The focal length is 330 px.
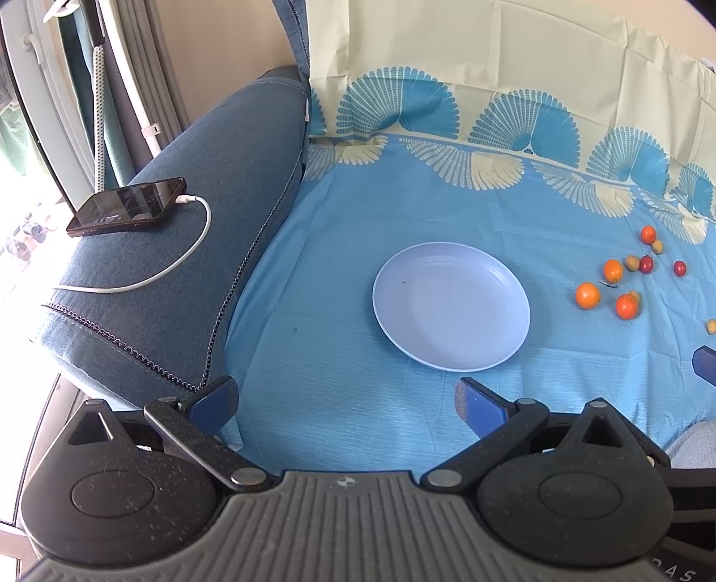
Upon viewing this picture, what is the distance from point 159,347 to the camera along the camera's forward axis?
26.2 centimetres

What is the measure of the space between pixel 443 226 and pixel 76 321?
496 mm

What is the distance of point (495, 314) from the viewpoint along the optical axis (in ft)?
1.277

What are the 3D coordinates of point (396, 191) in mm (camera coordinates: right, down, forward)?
(81, -186, 549)

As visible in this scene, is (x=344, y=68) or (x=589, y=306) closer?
(x=589, y=306)

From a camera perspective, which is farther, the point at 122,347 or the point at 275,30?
the point at 275,30

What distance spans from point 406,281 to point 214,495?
1.285 feet

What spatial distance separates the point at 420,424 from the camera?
0.318m

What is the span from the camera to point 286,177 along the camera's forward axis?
1.746 ft

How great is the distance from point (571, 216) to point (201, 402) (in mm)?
642

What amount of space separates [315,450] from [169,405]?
9.86 inches

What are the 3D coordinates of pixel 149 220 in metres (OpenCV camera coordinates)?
(-0.198, -0.078, 0.281)

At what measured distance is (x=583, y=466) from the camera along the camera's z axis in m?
0.054

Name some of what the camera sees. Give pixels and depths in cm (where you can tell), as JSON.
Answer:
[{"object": "phone", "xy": [127, 207], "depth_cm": 29.7}, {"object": "blue sofa armrest", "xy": [201, 250]}, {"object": "pale blue plate", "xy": [452, 309], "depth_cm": 40.2}, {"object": "white charging cable", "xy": [175, 263]}]

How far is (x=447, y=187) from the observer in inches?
21.74

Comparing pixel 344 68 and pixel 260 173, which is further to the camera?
pixel 344 68

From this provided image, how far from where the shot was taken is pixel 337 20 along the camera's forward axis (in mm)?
489

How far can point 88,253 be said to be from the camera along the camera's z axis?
0.266m
